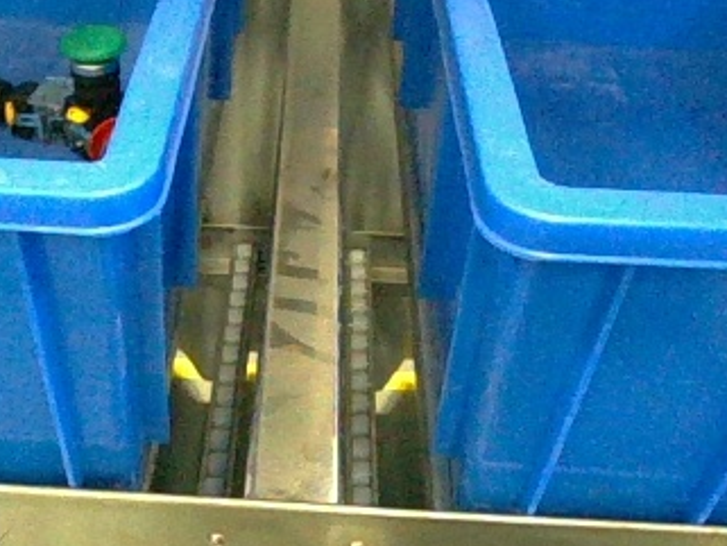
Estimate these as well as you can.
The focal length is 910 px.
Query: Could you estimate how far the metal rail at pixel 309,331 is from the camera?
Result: It's 42.1 cm away.
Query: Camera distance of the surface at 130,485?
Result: 35.4 cm from the camera.
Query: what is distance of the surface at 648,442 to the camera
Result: Looks like 33.9 cm.
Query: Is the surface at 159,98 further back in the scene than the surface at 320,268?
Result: No.
